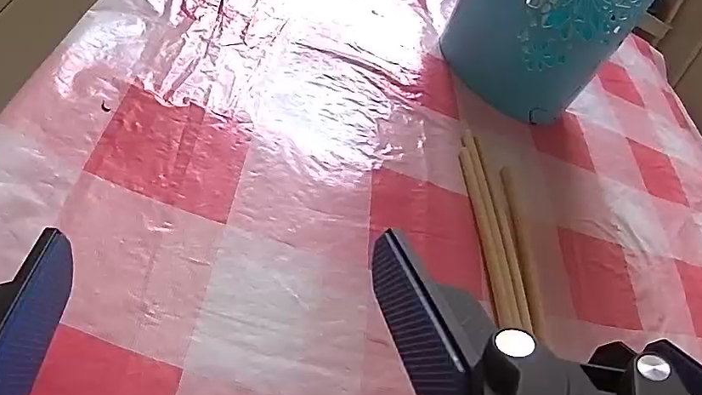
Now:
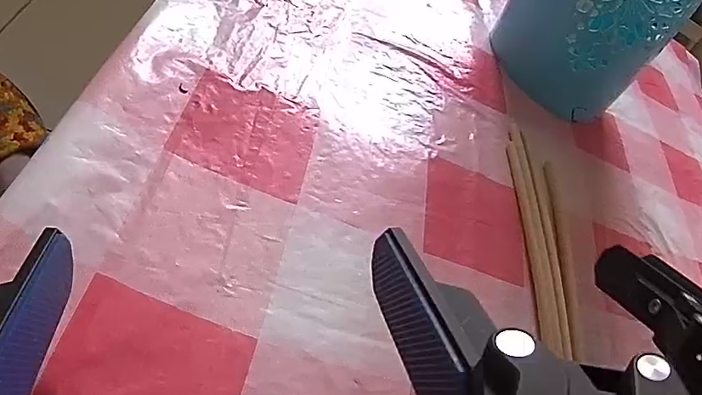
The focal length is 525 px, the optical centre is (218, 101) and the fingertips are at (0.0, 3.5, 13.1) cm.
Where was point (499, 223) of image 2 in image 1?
[452, 234]
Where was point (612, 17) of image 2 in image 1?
[566, 11]
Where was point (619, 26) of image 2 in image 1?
[574, 20]
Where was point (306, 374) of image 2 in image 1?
out of view
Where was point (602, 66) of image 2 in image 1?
[559, 64]
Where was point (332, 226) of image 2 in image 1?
[266, 246]
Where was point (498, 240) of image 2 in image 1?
[452, 252]
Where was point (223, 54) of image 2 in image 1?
[150, 69]
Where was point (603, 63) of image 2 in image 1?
[560, 60]
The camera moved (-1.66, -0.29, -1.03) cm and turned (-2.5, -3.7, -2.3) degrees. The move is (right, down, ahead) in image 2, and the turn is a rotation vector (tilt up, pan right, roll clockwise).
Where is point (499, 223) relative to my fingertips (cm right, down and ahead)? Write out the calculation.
Match in image 1: (452, 234)
Lens distortion: too large to triangulate
Estimated depth ≈ 20.9 cm
Right of the camera ≈ 12.7 cm
Down from the camera ≈ 5.5 cm
Offset = (right, down, depth) − fingertips = (12.7, 5.5, 20.9) − (0.0, 3.5, 13.1) = (12.7, 2.0, 7.8) cm
Between the fingers? no
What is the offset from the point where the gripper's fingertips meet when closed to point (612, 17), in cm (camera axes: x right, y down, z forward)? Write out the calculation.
Match in image 1: (566, 11)
Lens distortion: too large to triangulate
Estimated depth ≈ 22.5 cm
Right of the camera ≈ 21.6 cm
Down from the camera ≈ -4.6 cm
Offset = (right, down, depth) − fingertips = (21.6, -4.6, 22.5) − (0.0, 3.5, 13.1) = (21.6, -8.1, 9.4) cm
Between the fingers? no
